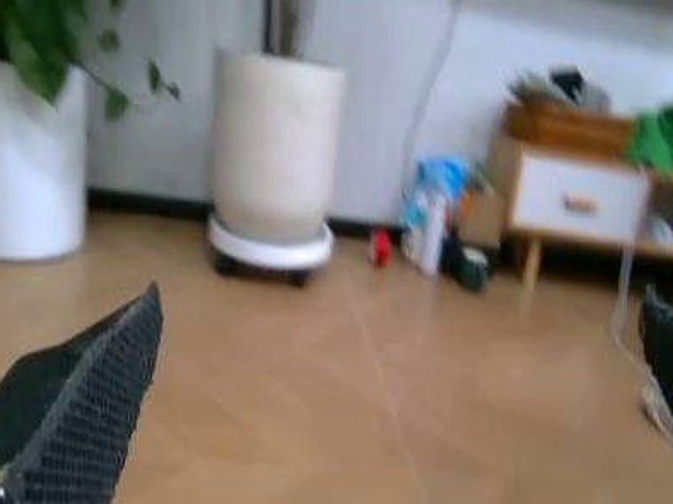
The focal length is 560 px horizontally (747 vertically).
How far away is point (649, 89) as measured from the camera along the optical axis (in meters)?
2.145

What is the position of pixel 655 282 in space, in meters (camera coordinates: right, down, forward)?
(1.274, 0.092, 2.179)

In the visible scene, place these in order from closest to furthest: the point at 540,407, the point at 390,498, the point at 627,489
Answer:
the point at 390,498 → the point at 627,489 → the point at 540,407

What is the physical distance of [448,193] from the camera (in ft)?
6.508

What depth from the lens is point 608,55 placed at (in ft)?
6.904

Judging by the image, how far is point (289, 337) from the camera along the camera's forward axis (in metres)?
1.404

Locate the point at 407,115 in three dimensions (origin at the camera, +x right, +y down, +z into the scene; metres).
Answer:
(0.265, -0.377, 2.077)

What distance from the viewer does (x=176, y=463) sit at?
950 mm

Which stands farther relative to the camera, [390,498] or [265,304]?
[265,304]

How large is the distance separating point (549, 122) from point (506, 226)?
0.948ft

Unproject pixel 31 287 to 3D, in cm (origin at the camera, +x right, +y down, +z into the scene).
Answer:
(-78.5, 7.0, 142.0)

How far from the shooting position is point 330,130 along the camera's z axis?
5.277 feet

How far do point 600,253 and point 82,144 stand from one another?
2011mm

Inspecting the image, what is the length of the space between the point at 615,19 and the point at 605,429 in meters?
1.333

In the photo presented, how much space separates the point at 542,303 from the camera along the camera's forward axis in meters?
1.860

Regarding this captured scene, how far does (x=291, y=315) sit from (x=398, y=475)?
586 mm

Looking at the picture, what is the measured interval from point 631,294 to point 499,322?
0.721 metres

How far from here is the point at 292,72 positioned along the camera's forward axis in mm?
1500

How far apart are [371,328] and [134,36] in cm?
114.9

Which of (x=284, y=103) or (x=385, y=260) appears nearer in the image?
(x=284, y=103)

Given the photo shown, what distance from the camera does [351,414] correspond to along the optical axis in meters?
1.154

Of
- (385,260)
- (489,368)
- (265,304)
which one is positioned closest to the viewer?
(489,368)
